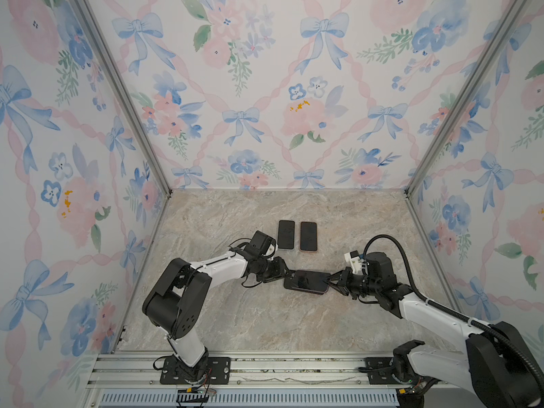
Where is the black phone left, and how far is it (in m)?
(286, 233), 1.071 m
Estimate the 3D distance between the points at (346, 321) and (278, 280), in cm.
26.9
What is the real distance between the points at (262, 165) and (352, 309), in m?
0.70
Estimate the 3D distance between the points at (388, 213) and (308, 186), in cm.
39.0
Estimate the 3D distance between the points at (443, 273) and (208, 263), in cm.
95.3
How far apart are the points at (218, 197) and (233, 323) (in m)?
0.59
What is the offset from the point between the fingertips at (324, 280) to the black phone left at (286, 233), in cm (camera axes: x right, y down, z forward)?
-11.7, -14.1, 22.3
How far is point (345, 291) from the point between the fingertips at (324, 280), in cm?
9.4
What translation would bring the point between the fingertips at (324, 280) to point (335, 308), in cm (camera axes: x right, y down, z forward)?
4.7, 10.7, 3.4
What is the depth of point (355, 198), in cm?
121.4
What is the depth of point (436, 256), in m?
1.07
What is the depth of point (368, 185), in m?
1.26
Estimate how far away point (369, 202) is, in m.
1.20
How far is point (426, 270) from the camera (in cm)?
97.5
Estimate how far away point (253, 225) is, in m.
1.11
